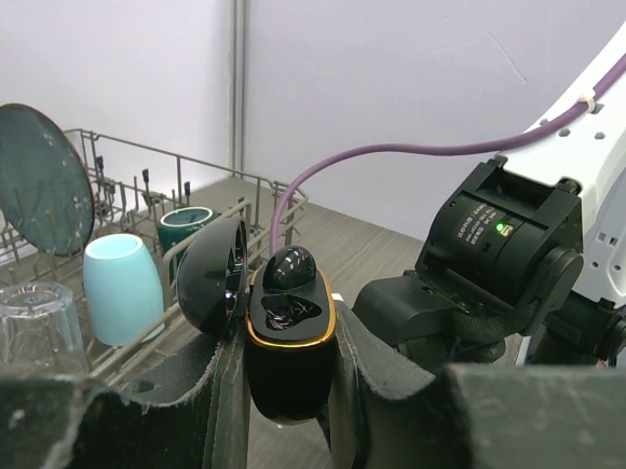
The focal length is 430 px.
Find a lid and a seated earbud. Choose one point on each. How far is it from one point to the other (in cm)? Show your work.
Lid: at (212, 279), depth ≈ 9.5 cm
Seated earbud: at (290, 267), depth ≈ 12.1 cm
Difference in the image plane ≈ 1.7 cm
Depth difference = 12.1 - 9.5 = 2.6 cm
Straight-line distance = √(difference in the image plane² + depth difference²) = √(1.7² + 2.6²) = 3.1 cm
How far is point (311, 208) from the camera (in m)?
0.913
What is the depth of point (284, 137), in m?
0.971
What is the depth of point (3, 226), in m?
0.642
